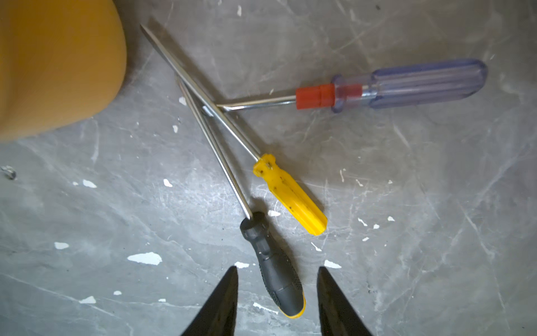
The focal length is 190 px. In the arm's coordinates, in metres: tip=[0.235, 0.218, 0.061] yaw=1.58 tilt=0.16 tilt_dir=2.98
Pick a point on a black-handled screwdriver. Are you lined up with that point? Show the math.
Black-handled screwdriver: pixel (272, 261)
Where the gripper would land: (269, 221)
Gap right in the image: about 0.003 m
Gap up in the image: about -0.024 m
Image right, in the arm's axes = (cos(yaw), sin(yaw)) = (cos(1.58), sin(1.58)) = (-0.009, 1.000)
Image up, in the arm's axes = (-sin(yaw), cos(yaw)) = (-1.000, -0.009)
Move = gap right * image right + gap up * image up = 0.003 * (-0.009, 1.000) + (-0.024) * (-1.000, -0.009) = (0.024, 0.003) m
Target = tip + move = (0.235, 0.218) + (0.024, 0.003) = (0.259, 0.221) m
Length of the move = sqrt(0.024^2 + 0.003^2) = 0.024 m
Lined up (within 0.02 m)? 0.024 >= 0.02, so no
